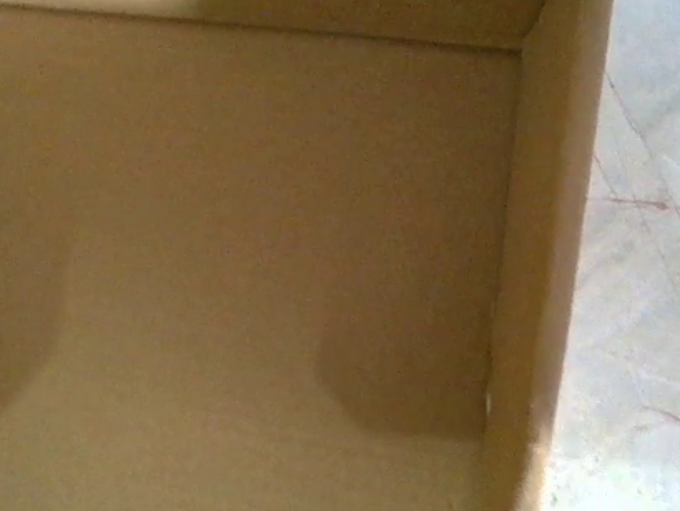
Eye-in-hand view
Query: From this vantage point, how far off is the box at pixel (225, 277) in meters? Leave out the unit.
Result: 0.158
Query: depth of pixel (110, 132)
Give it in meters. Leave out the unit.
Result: 0.166
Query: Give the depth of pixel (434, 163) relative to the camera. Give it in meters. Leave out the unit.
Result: 0.149
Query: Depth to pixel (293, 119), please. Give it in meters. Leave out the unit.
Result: 0.157
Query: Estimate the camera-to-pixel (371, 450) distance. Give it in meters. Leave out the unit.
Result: 0.148
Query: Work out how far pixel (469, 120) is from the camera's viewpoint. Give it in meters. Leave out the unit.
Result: 0.148
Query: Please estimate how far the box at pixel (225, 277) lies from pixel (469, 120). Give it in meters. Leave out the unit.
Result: 0.067
